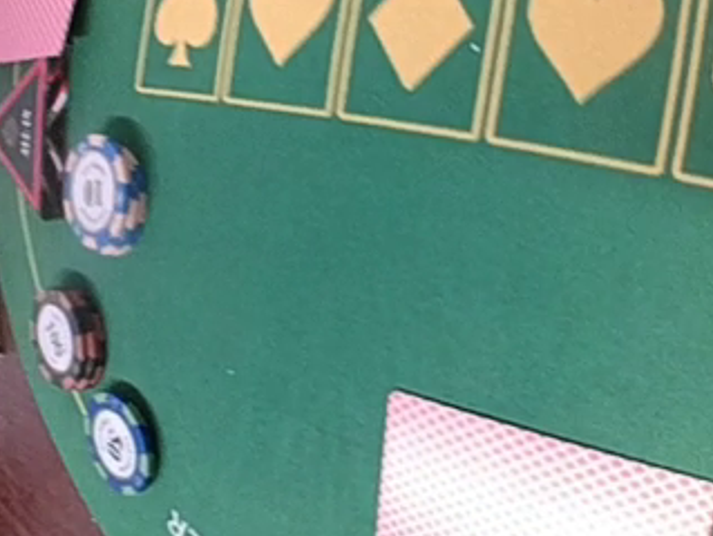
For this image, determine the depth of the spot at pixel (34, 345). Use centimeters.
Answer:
29.3 centimeters
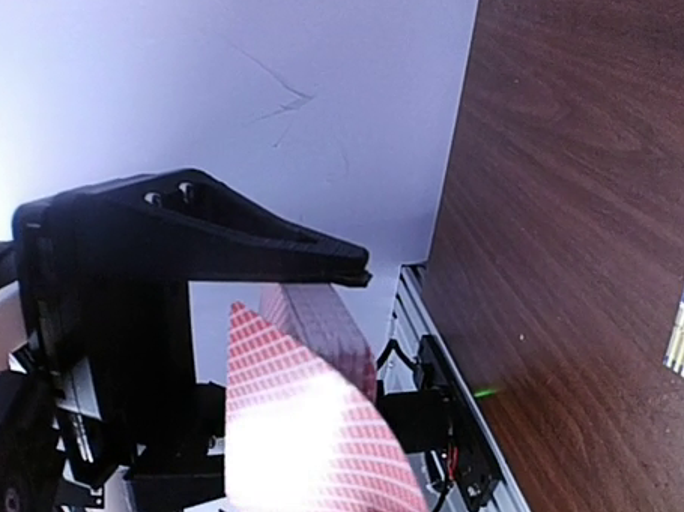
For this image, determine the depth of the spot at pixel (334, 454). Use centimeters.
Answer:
9.4 centimeters
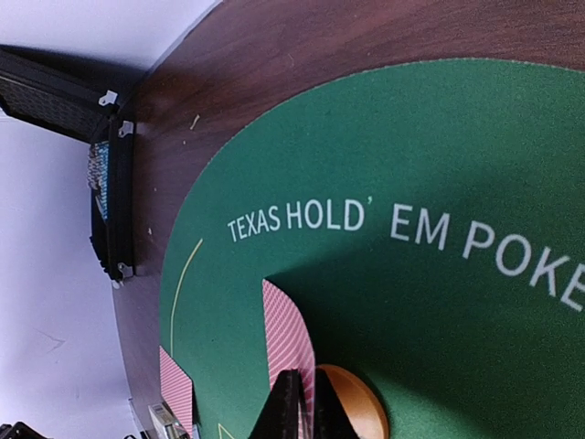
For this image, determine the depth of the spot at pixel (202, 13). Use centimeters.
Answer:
20.4 centimeters
